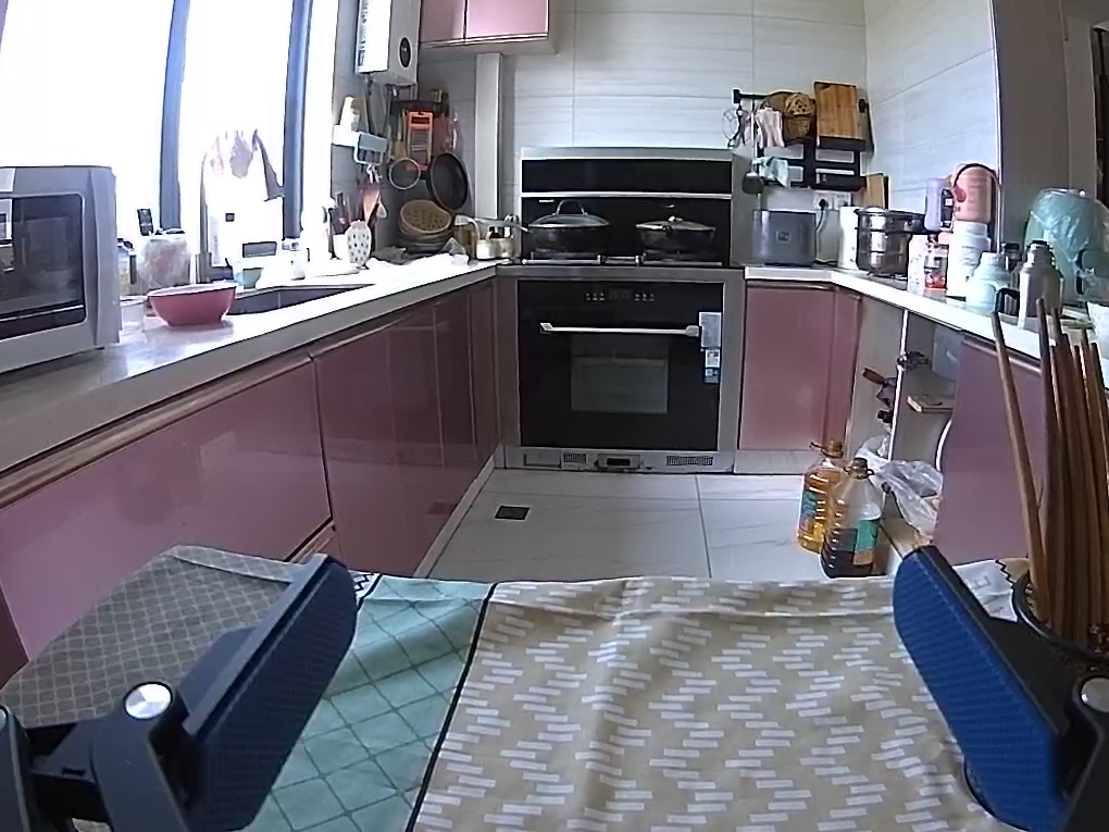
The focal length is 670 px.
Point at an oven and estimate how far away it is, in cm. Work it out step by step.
Position in the image: (628, 362)
Opposite edges: (517, 368), (738, 370)
Span in pixels = √((738 - 517)² + (370 - 368)²) = 221 px
Real span ≈ 82.8 cm
Distance = focal length × real span / span in pixels = 670 × 82.8 / 221 = 251.0 cm
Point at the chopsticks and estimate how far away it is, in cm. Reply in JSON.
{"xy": [1069, 470], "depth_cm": 25.8}
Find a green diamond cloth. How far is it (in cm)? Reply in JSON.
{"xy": [325, 784], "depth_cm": 23.5}
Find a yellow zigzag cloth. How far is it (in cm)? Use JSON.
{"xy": [672, 795], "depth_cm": 24.8}
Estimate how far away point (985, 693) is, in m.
0.07
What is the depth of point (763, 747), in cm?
27.8
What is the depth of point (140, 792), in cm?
4.5
